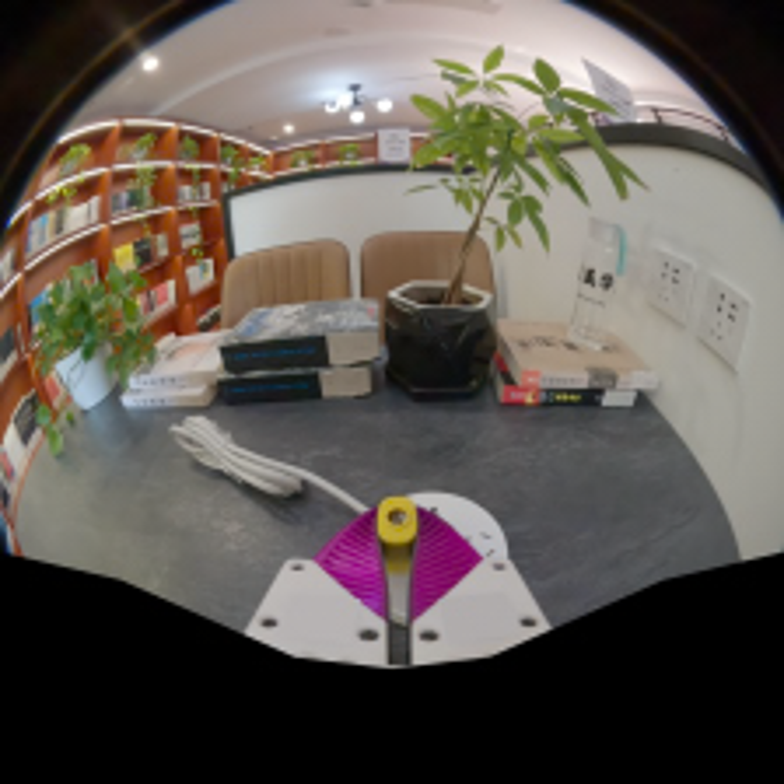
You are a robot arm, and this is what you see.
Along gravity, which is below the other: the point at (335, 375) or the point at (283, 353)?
the point at (335, 375)

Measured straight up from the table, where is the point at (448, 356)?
6.5 cm

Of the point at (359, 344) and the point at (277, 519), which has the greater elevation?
the point at (359, 344)

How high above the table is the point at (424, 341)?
8.1 cm

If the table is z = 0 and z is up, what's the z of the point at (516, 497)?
0.0 cm

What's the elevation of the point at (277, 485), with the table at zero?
2.8 cm

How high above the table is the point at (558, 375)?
4.8 cm

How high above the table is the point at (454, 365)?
5.3 cm

